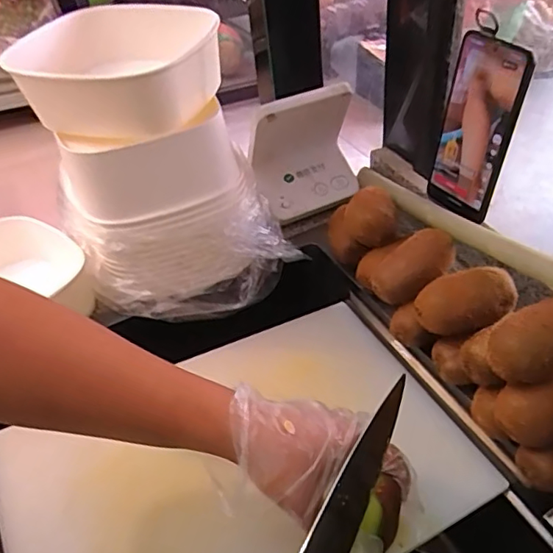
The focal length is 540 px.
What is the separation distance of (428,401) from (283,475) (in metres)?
0.21

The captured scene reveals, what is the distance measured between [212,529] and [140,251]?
0.26 m

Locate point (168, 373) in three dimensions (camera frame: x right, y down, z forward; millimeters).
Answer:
(-68, 63, 354)

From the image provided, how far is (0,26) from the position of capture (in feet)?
8.33

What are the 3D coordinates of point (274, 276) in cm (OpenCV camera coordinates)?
(0.0, 0.1, 59.6)

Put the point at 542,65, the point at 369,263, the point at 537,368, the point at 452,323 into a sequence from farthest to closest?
the point at 542,65, the point at 369,263, the point at 452,323, the point at 537,368

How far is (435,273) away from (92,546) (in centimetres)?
34.6

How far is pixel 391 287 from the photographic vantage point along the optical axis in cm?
47.3

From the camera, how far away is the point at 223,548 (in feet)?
1.33

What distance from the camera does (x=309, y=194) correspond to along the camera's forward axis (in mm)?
633

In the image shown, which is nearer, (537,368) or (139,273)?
(537,368)

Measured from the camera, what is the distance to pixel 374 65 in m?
2.57

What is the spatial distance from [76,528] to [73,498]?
24mm

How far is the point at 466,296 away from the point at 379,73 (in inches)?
93.23

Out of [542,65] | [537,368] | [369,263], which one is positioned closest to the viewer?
[537,368]

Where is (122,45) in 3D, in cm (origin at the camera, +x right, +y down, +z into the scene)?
(-14.9, -22.8, 59.1)

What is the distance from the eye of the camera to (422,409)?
488mm

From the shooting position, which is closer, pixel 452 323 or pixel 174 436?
pixel 174 436

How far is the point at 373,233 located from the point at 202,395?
247 millimetres

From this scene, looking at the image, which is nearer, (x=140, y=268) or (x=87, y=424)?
(x=87, y=424)

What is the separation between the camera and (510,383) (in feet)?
1.15

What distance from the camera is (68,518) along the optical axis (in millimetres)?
427

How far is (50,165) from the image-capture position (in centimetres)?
235.6
